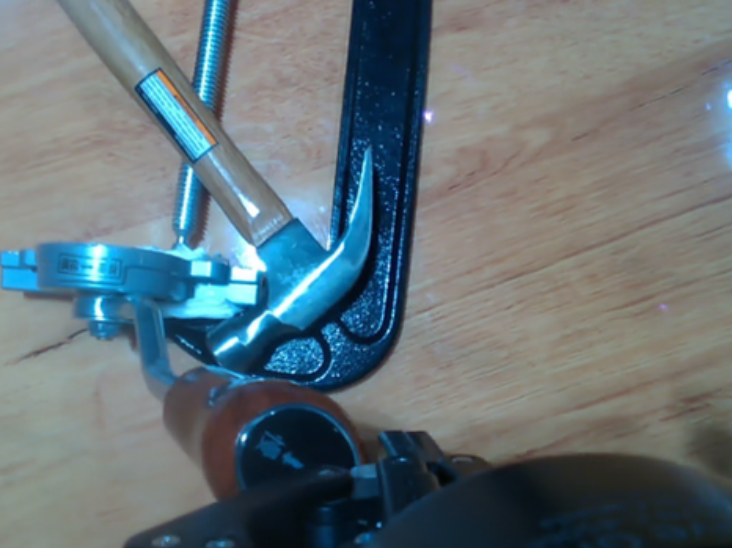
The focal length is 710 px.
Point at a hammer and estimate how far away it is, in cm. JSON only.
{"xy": [311, 274], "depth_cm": 37.1}
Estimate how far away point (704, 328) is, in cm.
39.2
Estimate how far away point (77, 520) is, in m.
0.416
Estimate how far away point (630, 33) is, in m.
0.410
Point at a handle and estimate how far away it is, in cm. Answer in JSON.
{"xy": [120, 36], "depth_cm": 39.4}
